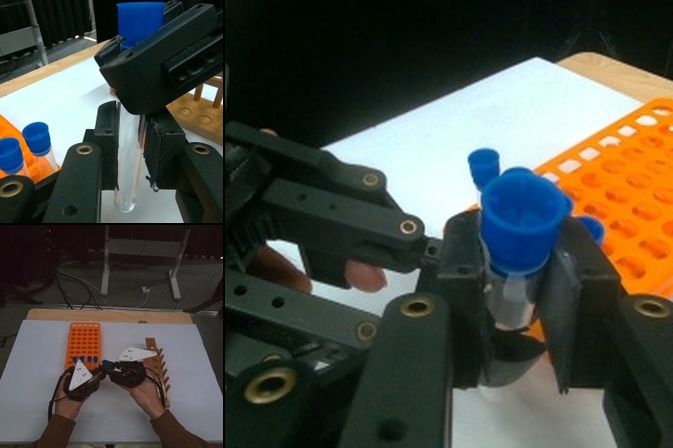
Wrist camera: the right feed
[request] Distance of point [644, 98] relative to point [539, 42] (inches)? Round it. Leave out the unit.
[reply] 46
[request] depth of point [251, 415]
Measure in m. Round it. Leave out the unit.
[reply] 0.05
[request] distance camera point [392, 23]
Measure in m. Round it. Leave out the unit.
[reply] 1.01
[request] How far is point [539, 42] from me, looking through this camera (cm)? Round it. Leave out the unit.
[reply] 151
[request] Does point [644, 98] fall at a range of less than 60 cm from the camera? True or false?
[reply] True
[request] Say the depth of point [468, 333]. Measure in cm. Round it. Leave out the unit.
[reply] 8
